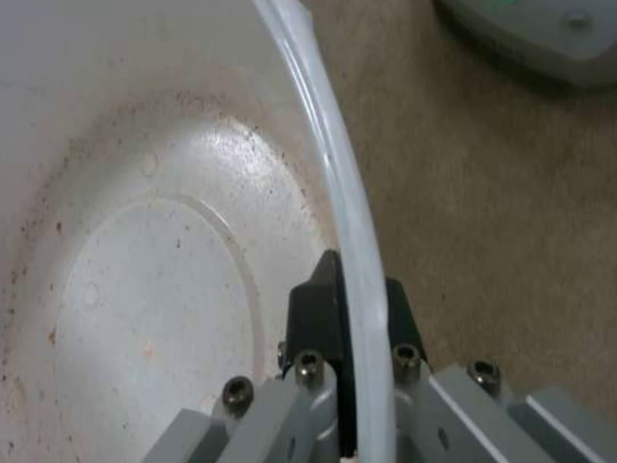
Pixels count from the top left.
The point at (153, 179) closer than 5 inches to the lens? (Y/N)
N
distance from the point at (513, 358) to the point at (587, 367)?
Looks like 3.8 inches.
please estimate depth for the point at (450, 305)
Depth: 24.5 inches.
The point at (612, 62): more than 10 inches from the lens or not? (Y/N)
Y
Is the point at (587, 367) more distant from the camera than 10 inches? (Y/N)
Y
Quick one: depth of the point at (599, 403)?
Roughly 21.0 inches from the viewpoint.
The point at (513, 358) — depth?
I'd say 23.0 inches.
Taking depth into account, what's the distance between the point at (612, 62) and the point at (599, 403)?
I'd say 14.1 inches.
